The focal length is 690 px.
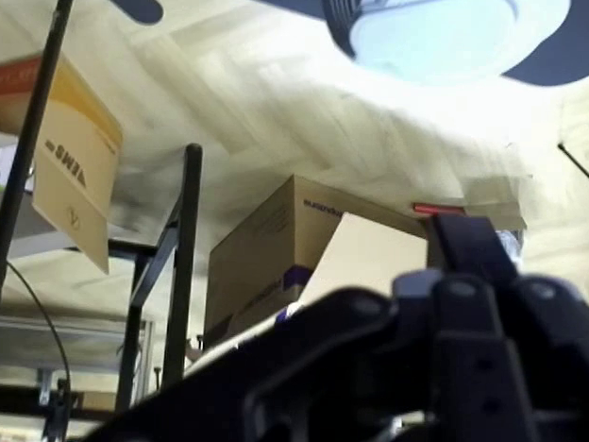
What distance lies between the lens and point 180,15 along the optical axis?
152.6cm

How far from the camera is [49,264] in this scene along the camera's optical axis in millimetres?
2445

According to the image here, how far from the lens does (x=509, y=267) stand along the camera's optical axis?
0.452 ft

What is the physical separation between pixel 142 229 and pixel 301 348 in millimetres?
2191

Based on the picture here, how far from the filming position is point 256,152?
1931 mm

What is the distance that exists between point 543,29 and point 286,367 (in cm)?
24.8

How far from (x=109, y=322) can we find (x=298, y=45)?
1656 millimetres

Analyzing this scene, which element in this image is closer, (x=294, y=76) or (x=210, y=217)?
(x=294, y=76)

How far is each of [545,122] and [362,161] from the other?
51.3 centimetres

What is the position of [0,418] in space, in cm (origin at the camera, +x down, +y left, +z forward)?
(52.5, 78.1, 193.8)

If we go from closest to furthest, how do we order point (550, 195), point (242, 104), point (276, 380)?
point (276, 380)
point (242, 104)
point (550, 195)

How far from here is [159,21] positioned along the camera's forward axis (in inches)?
60.62

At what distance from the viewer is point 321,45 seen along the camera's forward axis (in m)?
1.60

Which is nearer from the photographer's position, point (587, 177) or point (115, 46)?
point (115, 46)

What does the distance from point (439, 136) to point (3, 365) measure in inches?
76.77

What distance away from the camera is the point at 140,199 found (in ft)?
6.93

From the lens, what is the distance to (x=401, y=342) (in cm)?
12.2

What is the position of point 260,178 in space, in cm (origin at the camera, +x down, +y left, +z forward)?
(-12.7, 9.6, 203.2)

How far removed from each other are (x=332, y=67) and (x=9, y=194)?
86.8 cm

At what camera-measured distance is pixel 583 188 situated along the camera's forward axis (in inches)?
82.26

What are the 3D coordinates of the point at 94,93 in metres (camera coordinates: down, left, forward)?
(-0.318, 0.492, 1.735)

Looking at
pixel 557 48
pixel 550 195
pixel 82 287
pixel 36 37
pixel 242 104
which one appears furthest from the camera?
pixel 82 287

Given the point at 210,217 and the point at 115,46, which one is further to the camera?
the point at 210,217
